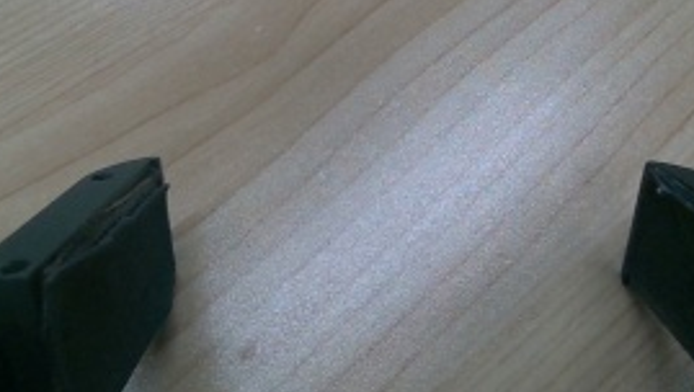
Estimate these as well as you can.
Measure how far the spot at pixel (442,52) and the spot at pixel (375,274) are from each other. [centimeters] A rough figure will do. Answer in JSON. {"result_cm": 5}
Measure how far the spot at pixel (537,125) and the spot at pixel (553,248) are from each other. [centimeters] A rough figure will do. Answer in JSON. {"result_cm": 3}
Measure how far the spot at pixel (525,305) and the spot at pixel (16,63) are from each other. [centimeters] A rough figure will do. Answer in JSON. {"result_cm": 12}
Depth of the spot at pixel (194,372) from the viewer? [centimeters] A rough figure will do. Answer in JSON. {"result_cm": 10}
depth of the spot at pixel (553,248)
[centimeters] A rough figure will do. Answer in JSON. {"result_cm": 10}
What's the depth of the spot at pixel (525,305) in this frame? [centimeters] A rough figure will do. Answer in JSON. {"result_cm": 10}
